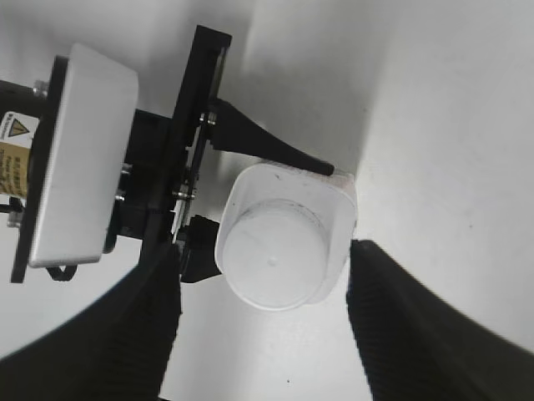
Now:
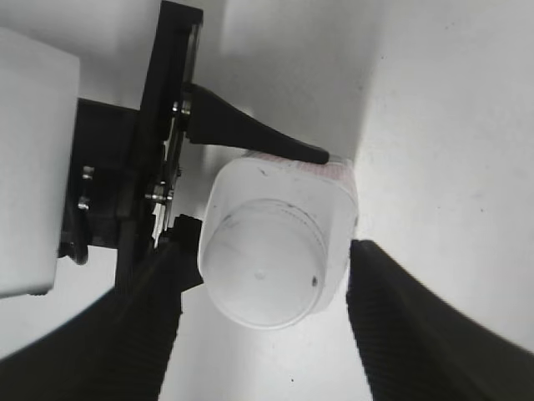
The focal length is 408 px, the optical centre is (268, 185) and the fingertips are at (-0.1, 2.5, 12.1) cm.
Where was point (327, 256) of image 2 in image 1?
[329, 252]
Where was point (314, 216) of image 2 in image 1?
[320, 217]
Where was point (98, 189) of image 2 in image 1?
[133, 183]
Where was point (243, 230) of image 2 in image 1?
[259, 223]
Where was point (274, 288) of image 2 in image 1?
[283, 274]
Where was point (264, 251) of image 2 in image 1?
[277, 241]
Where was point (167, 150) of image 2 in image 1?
[191, 155]
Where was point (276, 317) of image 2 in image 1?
[282, 299]
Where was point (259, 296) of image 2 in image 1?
[270, 279]
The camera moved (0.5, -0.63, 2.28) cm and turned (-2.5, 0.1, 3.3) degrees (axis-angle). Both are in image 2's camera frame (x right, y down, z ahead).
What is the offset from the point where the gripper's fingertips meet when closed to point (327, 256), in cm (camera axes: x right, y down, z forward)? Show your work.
Same point in image 1: (329, 252)
Lens distortion: small
With the camera's turn undone = (329, 252) rotated by (2.5, -0.1, -3.3) degrees = (331, 230)
Shift in y = 230 − 256 = -26 px
Pixels from centre = 230 − 185 = 45 px
Depth = (focal length × move down − pixels from centre × move ahead) / shift = (408 × (-0.63) − 45 × 2.28) / (-26) = (-257.04 − 102.6) / (-26) = -359.64 / (-26) = 13.8 cm
Right of the camera = (x − centre x) × depth / focal length = (327 − 268) × 13.8 / 408 = 2.0 cm
Down from the camera = (y − centre y) × depth / focal length = (256 − 185) × 13.8 / 408 = 2.4 cm
Offset = (right, down, depth) − fingertips = (2.0, 2.4, 13.8) − (-0.1, 2.5, 12.1) = (2.1, -0.1, 1.7) cm
Between the fingers? no
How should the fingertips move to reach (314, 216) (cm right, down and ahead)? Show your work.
Same point in image 1: (320, 217)
Lens distortion: small
With the camera's turn undone = (320, 217) rotated by (2.5, -0.1, -3.3) degrees = (320, 196)
Shift in y = 196 − 216 = -20 px
Pixels from centre = 196 − 185 = 11 px
Depth = (focal length × move down − pixels from centre × move ahead) / shift = (408 × (-0.63) − 11 × 2.28) / (-20) = (-257.04 − 25.08) / (-20) = -282.12 / (-20) = 14.1 cm
Right of the camera = (x − centre x) × depth / focal length = (314 − 268) × 14.1 / 408 = 1.6 cm
Down from the camera = (y − centre y) × depth / focal length = (216 − 185) × 14.1 / 408 = 1.1 cm
Offset = (right, down, depth) − fingertips = (1.6, 1.1, 14.1) − (-0.1, 2.5, 12.1) = (1.7, -1.4, 2.0) cm
Between the fingers? no
